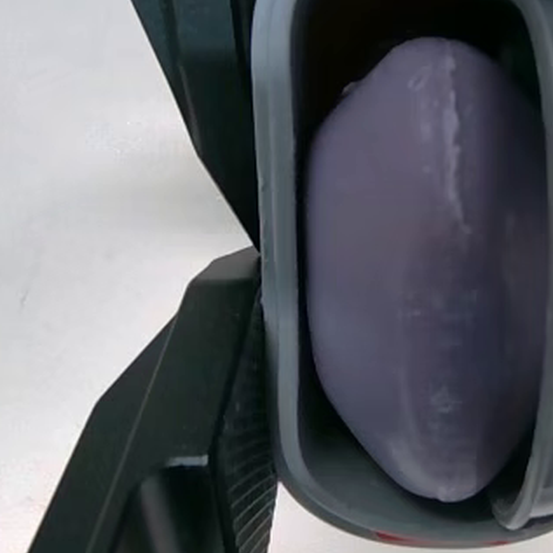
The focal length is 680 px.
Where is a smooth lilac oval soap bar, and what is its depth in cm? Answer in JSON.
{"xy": [424, 171], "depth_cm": 5.6}
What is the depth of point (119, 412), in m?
0.062
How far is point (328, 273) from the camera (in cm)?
6.3
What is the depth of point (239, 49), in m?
0.064
